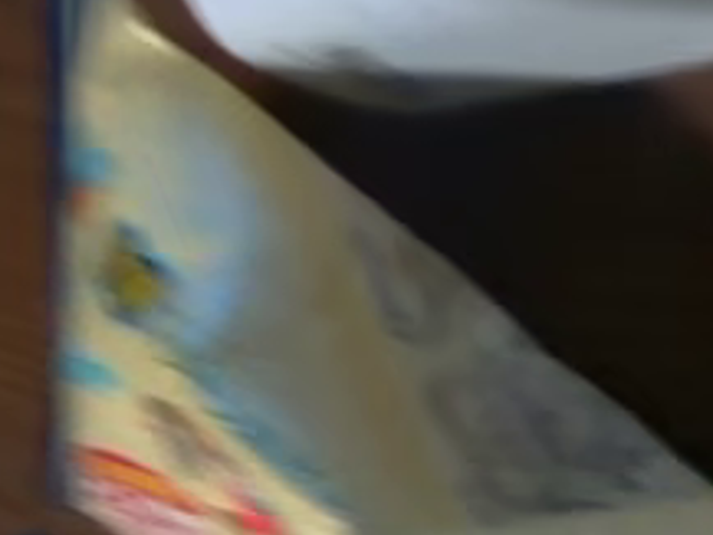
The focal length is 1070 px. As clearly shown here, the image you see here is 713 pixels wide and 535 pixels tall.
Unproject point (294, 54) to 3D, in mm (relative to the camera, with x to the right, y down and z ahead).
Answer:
(-10, -34, 172)

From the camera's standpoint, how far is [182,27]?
0.263 meters

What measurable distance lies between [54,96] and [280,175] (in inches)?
5.92

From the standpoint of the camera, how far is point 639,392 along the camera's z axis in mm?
195

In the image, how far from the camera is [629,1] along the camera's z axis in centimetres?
14.6

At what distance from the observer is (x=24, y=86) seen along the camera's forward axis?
307 millimetres

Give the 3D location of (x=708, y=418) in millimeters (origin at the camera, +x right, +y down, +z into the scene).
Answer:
(63, 27, 187)

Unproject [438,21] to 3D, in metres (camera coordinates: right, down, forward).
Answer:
(0.012, -0.036, 0.155)

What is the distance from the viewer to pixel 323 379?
0.161m

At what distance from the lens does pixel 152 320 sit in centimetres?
16.6

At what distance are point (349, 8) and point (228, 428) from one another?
64 mm

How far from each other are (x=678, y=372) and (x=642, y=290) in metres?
0.016

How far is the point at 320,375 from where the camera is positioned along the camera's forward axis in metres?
0.161

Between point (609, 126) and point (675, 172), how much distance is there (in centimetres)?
1.6

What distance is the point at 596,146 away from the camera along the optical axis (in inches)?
7.72

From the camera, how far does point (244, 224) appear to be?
0.165m
